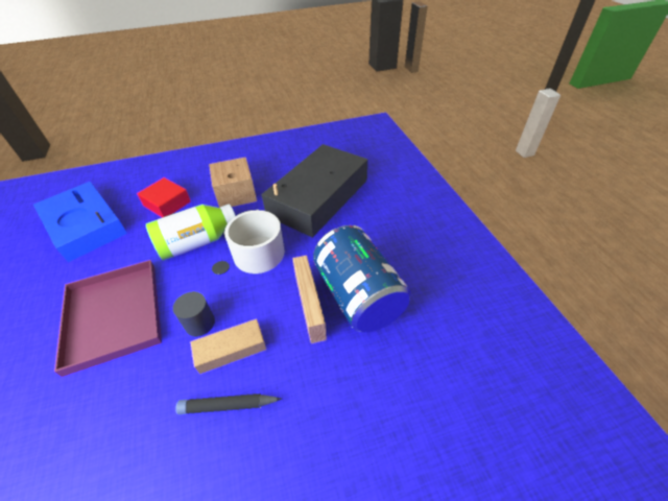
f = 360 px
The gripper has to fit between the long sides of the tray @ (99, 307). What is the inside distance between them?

about 10.0 cm

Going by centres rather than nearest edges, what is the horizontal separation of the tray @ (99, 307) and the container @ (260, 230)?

about 19.1 cm

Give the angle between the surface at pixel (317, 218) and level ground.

about 90°

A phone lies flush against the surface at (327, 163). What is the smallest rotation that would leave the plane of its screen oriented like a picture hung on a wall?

about 90°

